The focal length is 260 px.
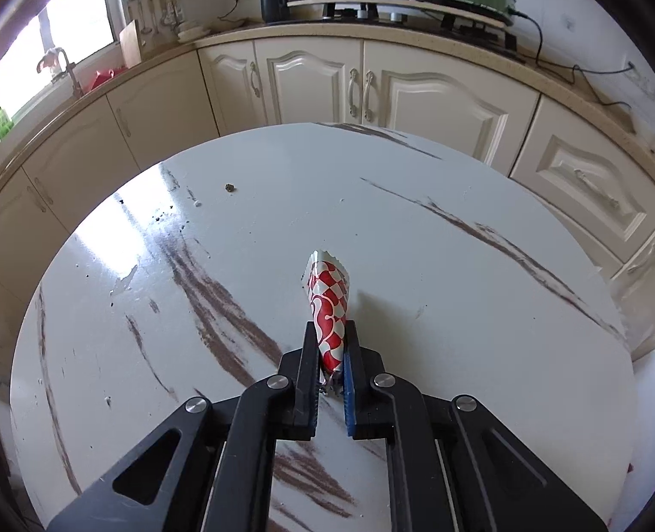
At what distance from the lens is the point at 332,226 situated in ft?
0.56

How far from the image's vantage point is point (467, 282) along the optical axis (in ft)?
0.47

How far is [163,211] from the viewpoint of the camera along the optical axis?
18.7 centimetres

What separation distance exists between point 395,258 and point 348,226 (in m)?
0.04

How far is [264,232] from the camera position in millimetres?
168

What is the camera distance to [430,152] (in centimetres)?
21.8

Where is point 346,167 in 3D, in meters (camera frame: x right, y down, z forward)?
(0.016, -0.080, 0.205)

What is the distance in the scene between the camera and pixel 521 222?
168 mm

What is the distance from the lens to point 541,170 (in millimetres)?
392

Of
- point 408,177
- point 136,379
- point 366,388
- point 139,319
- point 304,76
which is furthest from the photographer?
point 304,76

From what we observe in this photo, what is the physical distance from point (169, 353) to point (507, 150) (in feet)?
2.06

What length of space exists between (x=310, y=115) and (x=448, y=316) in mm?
765

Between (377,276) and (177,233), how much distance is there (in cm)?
14.5

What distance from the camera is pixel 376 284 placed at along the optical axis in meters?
0.14

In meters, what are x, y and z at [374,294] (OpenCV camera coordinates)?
(0.025, 0.016, 0.141)

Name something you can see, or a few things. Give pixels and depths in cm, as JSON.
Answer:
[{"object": "round table", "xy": [458, 287], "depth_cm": 14.1}, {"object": "checkered packet", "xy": [330, 303], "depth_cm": 10.8}]

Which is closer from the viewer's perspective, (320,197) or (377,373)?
(377,373)

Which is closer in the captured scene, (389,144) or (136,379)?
(136,379)
